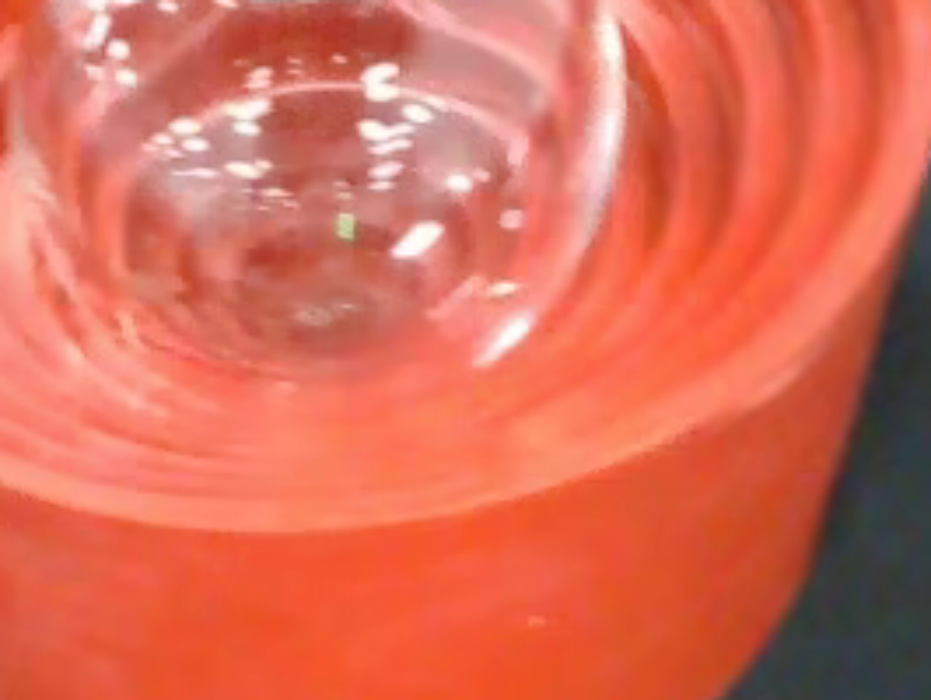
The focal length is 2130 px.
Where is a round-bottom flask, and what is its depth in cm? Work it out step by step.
Position in the image: (323, 54)
Edge pixels: (15, 89), (621, 89)
Size in pixels = 621 - 15 = 606 px
Real size: about 4.8 cm
Distance = focal length * real size / size in pixels = 2130 * 4.8 / 606 = 16.9 cm
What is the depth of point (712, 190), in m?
0.169
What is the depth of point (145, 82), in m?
0.163
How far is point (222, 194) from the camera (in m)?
0.163
